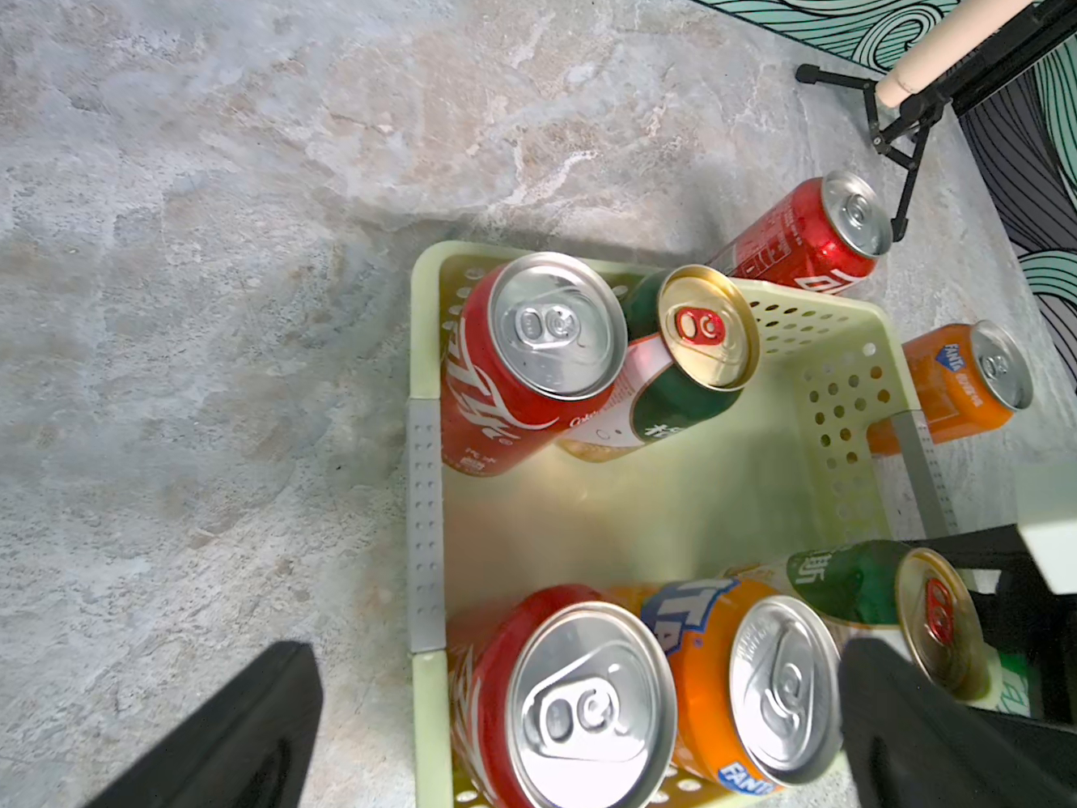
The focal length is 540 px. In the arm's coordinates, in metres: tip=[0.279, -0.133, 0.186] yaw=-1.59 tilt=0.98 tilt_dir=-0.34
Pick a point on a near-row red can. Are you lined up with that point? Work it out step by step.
Near-row red can: at (562, 678)
Spot straight below the gripper: (450, 651)
Offset right in the picture ≈ 0.026 m
Offset up in the picture ≈ -0.006 m
Picture right, in the arm's axes = (cos(yaw), sin(yaw)) = (cos(-1.59), sin(-1.59)) = (-0.019, -1.000)
Picture up, in the arm's axes = (-sin(yaw), cos(yaw)) = (1.000, -0.019)
Move = offset right × picture right + offset up × picture up = 0.026 × (-0.019, -1.000) + (-0.006) × (1.000, -0.019) = (-0.006, -0.026) m
Target = tip + move = (0.279, -0.133) + (-0.006, -0.026) = (0.273, -0.159) m
Distance to move = √((-0.006)² + (-0.026)²) = 0.027 m
Lined up (within 0.02 m)? 0.027 ≥ 0.02, so no
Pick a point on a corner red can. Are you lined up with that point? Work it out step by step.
Corner red can: at (535, 350)
Spot straight below the gripper: (450, 651)
Offset right in the picture ≈ 0.013 m
Offset up in the picture ≈ 0.087 m
Picture right, in the arm's axes = (cos(yaw), sin(yaw)) = (cos(-1.59), sin(-1.59)) = (-0.019, -1.000)
Picture up, in the arm's axes = (-sin(yaw), cos(yaw)) = (1.000, -0.019)
Move = offset right × picture right + offset up × picture up = 0.013 × (-0.019, -1.000) + 0.087 × (1.000, -0.019) = (0.087, -0.015) m
Target = tip + move = (0.279, -0.133) + (0.087, -0.015) = (0.366, -0.148) m
Distance to move = √(0.087² + (-0.015)²) = 0.088 m
Lined up (within 0.02 m)? 0.088 ≥ 0.02, so no
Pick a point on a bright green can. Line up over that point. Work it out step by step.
Bright green can: at (692, 360)
Spot straight below the gripper: (450, 651)
Offset right in the picture ≈ 0.079 m
Offset up in the picture ≈ 0.097 m
Picture right, in the arm's axes = (cos(yaw), sin(yaw)) = (cos(-1.59), sin(-1.59)) = (-0.019, -1.000)
Picture up, in the arm's axes = (-sin(yaw), cos(yaw)) = (1.000, -0.019)
Move = offset right × picture right + offset up × picture up = 0.079 × (-0.019, -1.000) + 0.097 × (1.000, -0.019) = (0.095, -0.081) m
Target = tip + move = (0.279, -0.133) + (0.095, -0.081) = (0.374, -0.214) m
Distance to move = √(0.095² + (-0.081)²) = 0.125 m
Already lined up (within 0.02 m)? 0.125 ≥ 0.02, so no
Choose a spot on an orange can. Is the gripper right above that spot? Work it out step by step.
Orange can: at (967, 360)
Spot straight below the gripper: (450, 651)
Offset right in the picture ≈ 0.281 m
Offset up in the picture ≈ 0.137 m
Picture right, in the arm's axes = (cos(yaw), sin(yaw)) = (cos(-1.59), sin(-1.59)) = (-0.019, -1.000)
Picture up, in the arm's axes = (-sin(yaw), cos(yaw)) = (1.000, -0.019)
Move = offset right × picture right + offset up × picture up = 0.281 × (-0.019, -1.000) + 0.137 × (1.000, -0.019) = (0.132, -0.284) m
Target = tip + move = (0.279, -0.133) + (0.132, -0.284) = (0.411, -0.417) m
Distance to move = √(0.132² + (-0.284)²) = 0.313 m
Lined up (within 0.02 m)? 0.313 ≥ 0.02, so no
